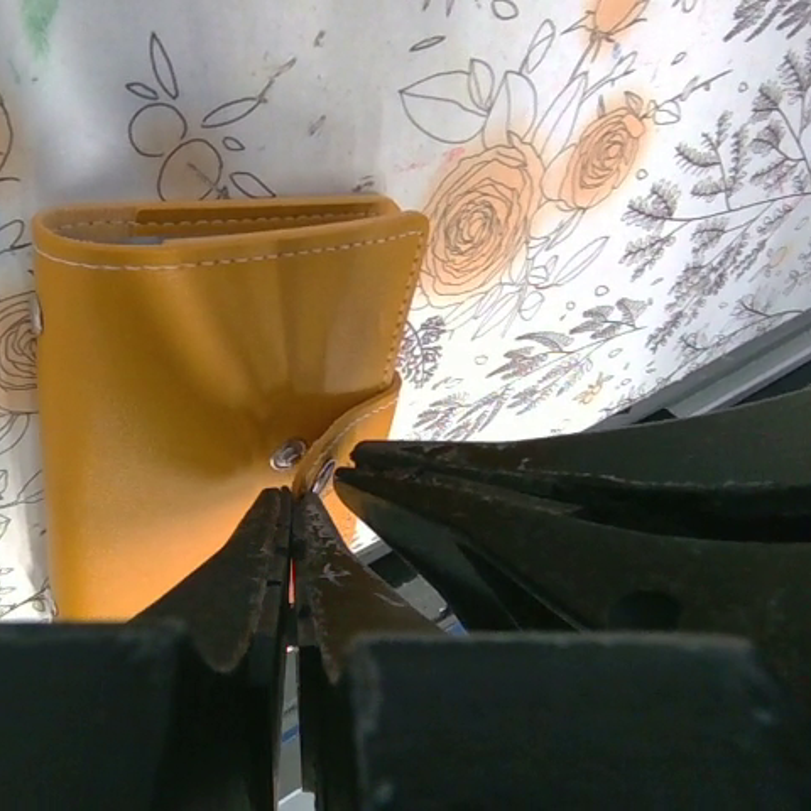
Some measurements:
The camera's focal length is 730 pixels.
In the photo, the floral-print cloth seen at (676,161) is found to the right of the gripper.
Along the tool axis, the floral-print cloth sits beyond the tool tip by 0.10m.
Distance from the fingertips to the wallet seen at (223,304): 0.05m.
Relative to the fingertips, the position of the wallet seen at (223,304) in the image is higher.
